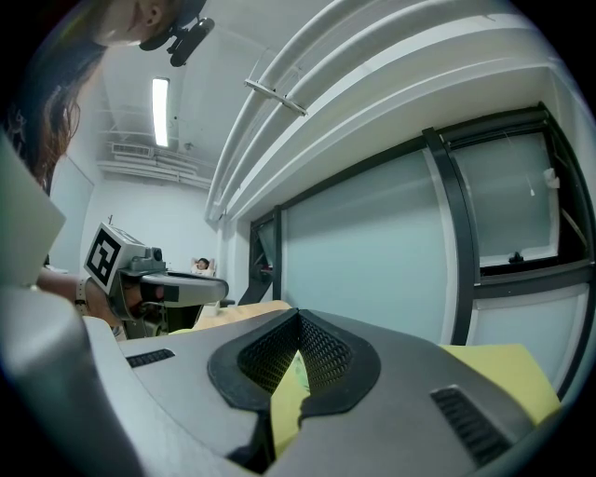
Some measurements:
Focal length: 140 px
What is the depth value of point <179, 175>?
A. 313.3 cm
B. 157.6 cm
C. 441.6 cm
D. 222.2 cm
D. 222.2 cm
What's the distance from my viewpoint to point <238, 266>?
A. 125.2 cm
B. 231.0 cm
B. 231.0 cm
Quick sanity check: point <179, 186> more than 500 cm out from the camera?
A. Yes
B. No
B. No
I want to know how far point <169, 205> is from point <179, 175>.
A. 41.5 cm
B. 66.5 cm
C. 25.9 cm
B. 66.5 cm
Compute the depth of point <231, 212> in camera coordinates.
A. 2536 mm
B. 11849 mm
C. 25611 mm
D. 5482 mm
A. 2536 mm
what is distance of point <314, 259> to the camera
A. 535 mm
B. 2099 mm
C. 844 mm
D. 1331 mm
D. 1331 mm
